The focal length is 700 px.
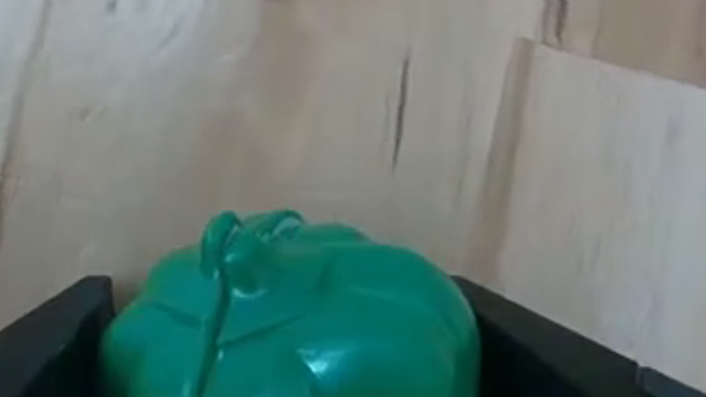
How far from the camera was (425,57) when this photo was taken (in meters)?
0.103

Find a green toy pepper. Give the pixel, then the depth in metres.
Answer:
[286, 380], 0.074 metres

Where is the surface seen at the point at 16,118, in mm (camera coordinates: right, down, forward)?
(-46, -11, 89)

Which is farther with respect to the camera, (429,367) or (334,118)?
(334,118)

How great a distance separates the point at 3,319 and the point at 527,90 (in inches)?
3.23

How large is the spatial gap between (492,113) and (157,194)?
0.050m

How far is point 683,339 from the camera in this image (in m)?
0.122

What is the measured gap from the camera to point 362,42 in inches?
3.95

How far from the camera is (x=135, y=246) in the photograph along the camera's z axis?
0.094 m

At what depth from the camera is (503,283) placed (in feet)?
0.363

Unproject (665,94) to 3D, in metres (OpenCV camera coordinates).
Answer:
(0.046, -0.016, 0.115)

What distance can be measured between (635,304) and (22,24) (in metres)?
0.101

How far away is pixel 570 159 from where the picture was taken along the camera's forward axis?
11.1 centimetres

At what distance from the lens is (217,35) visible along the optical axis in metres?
0.096

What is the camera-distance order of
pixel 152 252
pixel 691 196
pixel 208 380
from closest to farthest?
pixel 208 380
pixel 152 252
pixel 691 196

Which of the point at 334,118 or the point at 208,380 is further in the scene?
the point at 334,118

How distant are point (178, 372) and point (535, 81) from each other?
0.066 m

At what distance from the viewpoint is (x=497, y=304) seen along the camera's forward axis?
10.0 centimetres
